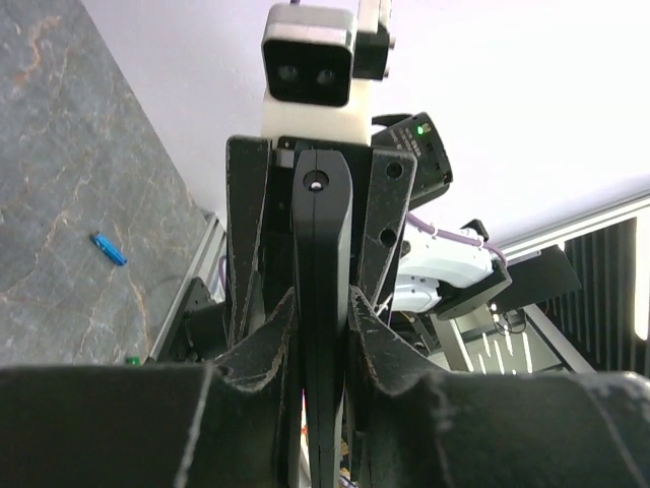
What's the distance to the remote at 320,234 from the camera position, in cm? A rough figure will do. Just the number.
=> 9
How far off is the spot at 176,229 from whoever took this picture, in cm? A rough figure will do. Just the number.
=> 57
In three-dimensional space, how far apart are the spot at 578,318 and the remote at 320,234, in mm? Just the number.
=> 4339
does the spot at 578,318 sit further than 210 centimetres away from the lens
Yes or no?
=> Yes.
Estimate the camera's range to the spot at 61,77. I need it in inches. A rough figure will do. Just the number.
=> 17
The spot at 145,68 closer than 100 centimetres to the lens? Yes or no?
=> Yes.
